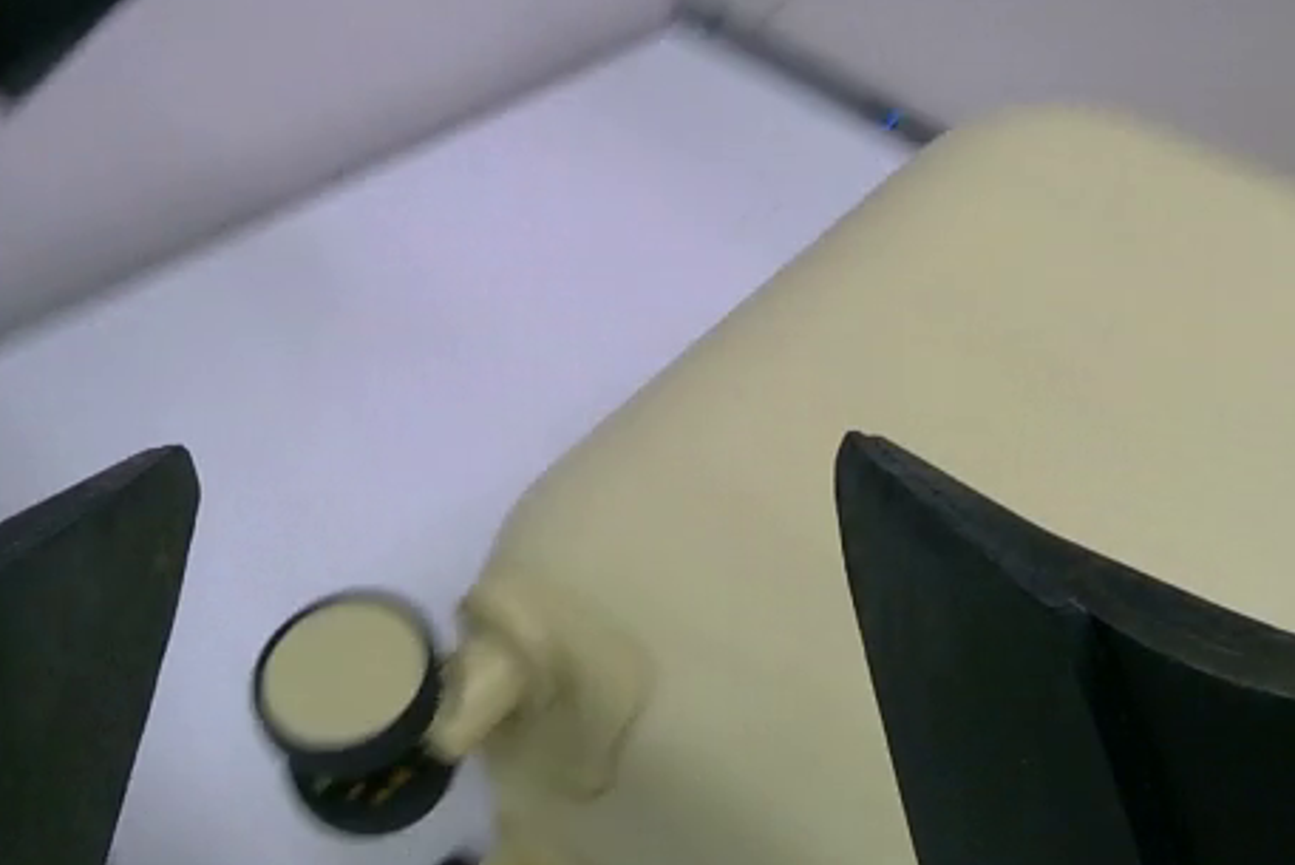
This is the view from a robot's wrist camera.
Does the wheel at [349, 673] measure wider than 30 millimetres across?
yes

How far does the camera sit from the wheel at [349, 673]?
about 13.1 inches

